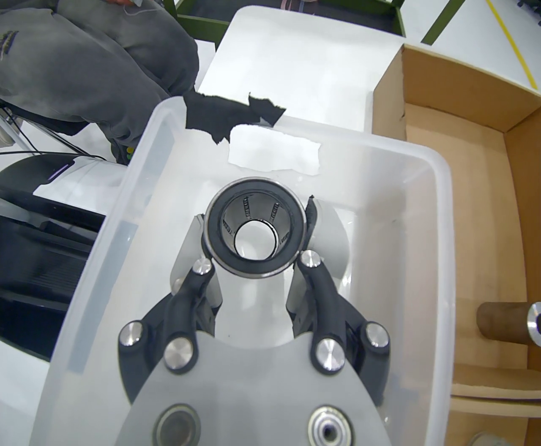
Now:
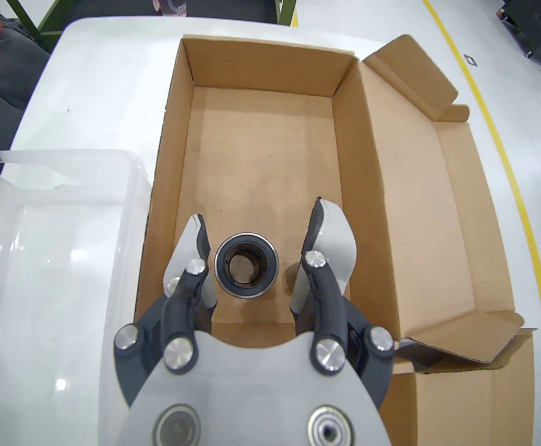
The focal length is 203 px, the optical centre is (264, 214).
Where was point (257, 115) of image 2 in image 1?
[439, 136]
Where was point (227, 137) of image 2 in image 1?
hidden
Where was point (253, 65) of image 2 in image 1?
[453, 87]
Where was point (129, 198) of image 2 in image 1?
[438, 205]
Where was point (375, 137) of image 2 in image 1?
out of view
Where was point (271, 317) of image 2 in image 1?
[463, 359]
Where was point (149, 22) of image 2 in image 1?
[320, 26]
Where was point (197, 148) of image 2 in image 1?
hidden
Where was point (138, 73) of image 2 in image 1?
[316, 73]
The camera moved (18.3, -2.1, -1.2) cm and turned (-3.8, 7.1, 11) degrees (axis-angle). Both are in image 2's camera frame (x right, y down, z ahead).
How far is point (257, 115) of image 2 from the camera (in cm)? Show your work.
Same point in image 1: (439, 136)
Lens distortion: too large to triangulate
Depth ≈ 27.7 cm
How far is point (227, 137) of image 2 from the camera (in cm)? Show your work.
Same point in image 1: hidden, so can't triangulate
Depth ≈ 26.5 cm
